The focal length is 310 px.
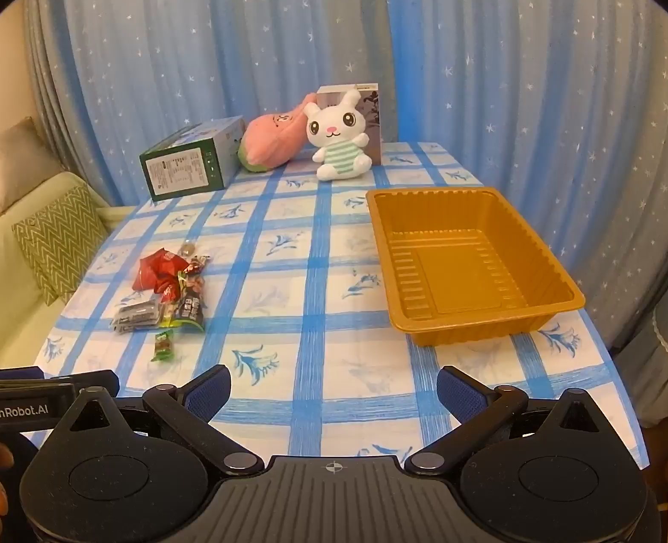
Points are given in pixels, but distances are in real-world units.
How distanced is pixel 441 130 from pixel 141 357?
2.971 ft

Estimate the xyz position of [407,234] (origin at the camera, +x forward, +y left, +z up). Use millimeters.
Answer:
(486, -113, 57)

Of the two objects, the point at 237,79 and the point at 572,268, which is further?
the point at 572,268

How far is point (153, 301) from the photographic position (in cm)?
39.3

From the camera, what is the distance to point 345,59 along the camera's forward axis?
717 millimetres

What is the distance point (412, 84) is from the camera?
30.87 inches

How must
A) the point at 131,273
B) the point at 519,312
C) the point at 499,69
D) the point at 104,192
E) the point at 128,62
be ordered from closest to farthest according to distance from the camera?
the point at 519,312 < the point at 131,273 < the point at 499,69 < the point at 128,62 < the point at 104,192

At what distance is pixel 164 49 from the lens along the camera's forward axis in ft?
2.604

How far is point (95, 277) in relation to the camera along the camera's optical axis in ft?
1.579

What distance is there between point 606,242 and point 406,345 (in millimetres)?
1104

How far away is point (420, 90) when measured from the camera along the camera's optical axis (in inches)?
31.10

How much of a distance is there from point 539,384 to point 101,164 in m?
1.724

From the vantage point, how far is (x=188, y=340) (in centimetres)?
35.8

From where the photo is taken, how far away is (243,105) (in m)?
0.930

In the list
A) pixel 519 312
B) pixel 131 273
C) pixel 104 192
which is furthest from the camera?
pixel 104 192

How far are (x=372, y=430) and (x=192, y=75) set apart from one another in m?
1.100

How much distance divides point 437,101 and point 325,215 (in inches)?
21.72

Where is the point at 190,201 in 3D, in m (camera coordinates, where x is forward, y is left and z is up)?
(0.665, 0.322, 0.162)

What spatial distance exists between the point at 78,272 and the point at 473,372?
1387mm

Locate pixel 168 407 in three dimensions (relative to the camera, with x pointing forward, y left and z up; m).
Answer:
(0.067, 0.041, -0.033)

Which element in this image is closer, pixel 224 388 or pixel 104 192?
pixel 224 388

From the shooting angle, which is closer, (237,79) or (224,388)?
(224,388)

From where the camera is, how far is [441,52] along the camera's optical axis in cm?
69.1
